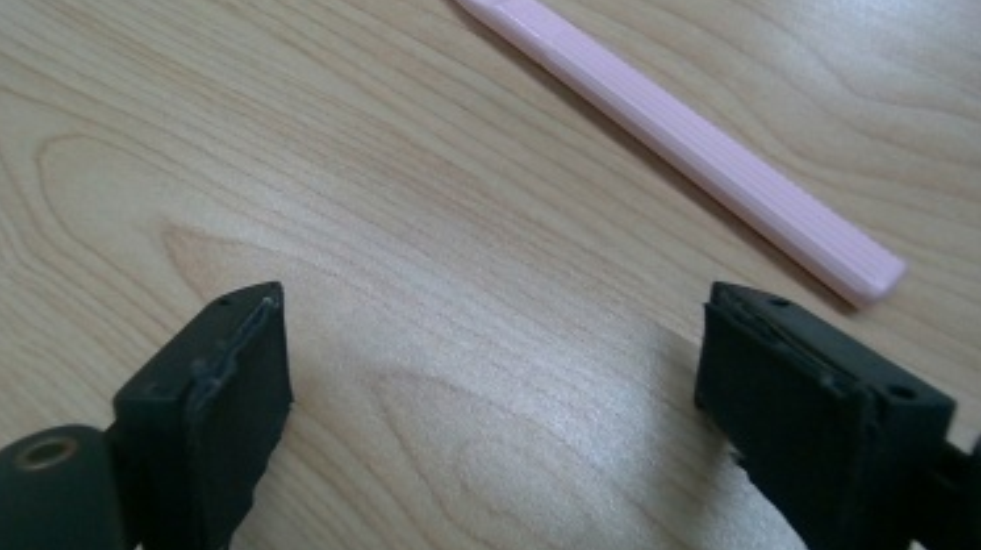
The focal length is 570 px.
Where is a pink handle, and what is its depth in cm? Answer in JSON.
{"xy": [827, 243], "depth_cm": 11.4}
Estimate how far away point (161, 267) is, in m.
0.119
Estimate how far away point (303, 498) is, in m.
0.099
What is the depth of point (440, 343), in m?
0.110
